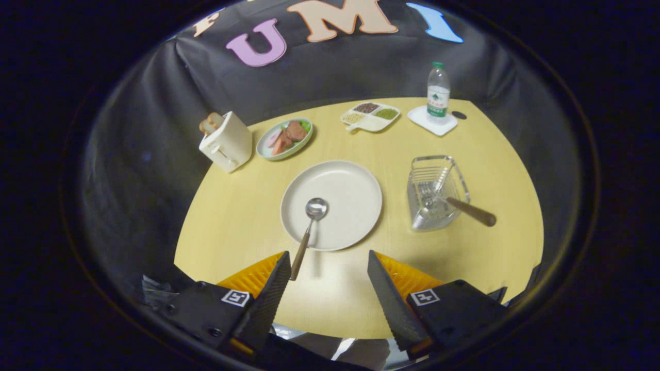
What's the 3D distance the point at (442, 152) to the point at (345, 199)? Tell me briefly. The 3D distance between the point at (442, 152) and the point at (345, 199) comes to 274 millimetres.
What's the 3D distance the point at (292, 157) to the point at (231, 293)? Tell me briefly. The 3D distance between the point at (292, 157) and the point at (231, 293) comes to 459 millimetres.
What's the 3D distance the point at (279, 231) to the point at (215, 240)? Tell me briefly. The 3D distance between the point at (279, 231) and the point at (215, 240) comes to 213 millimetres.
